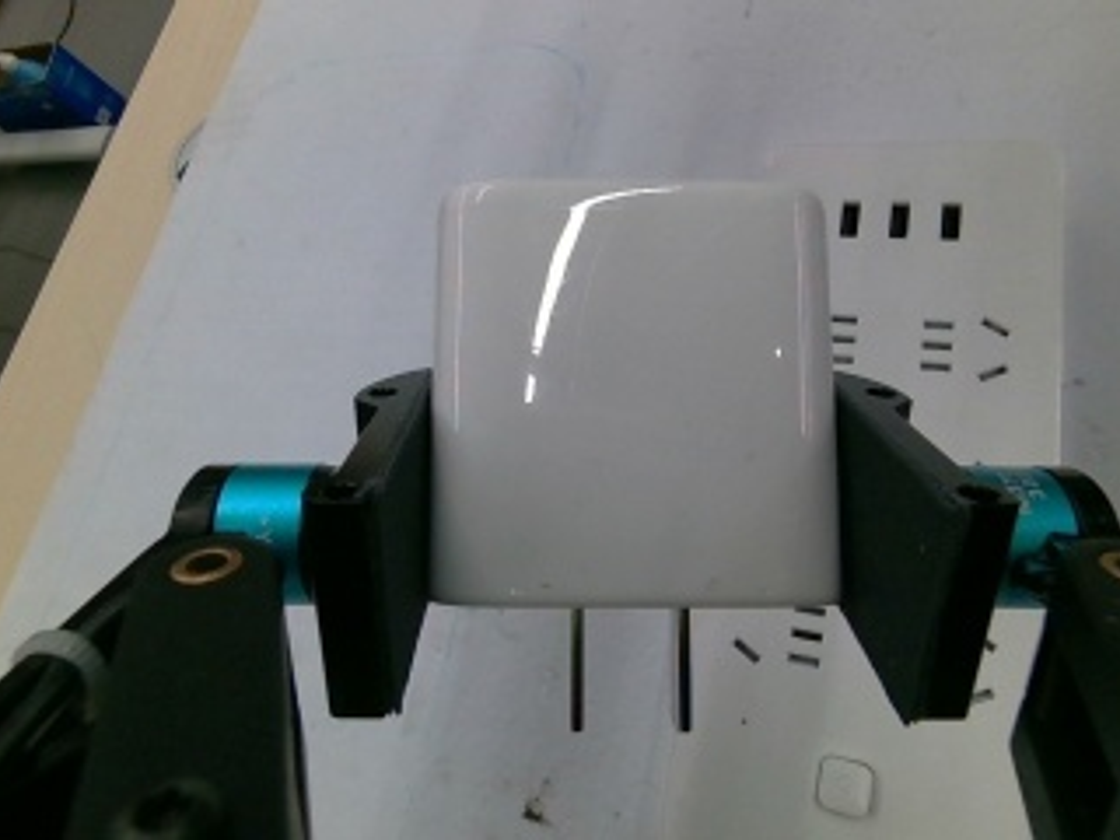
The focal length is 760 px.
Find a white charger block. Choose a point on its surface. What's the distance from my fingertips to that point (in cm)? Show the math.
Where the fingertips would meet: at (621, 470), depth ≈ 11.4 cm
White charger block: at (635, 393), depth ≈ 8.0 cm
Forward = object depth − fingertip depth = 8.0 − 11.4 = -3.4 cm
Right of the fingertips ≈ -0.1 cm
Down from the fingertips ≈ -1.0 cm
Straight-line distance = √(forward² + right² + down²) = √((-3.4)² + (-0.1)² + (-1.0)²) = 3.5 cm
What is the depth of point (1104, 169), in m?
0.24
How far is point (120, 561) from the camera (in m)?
0.30
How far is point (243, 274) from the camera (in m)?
0.34
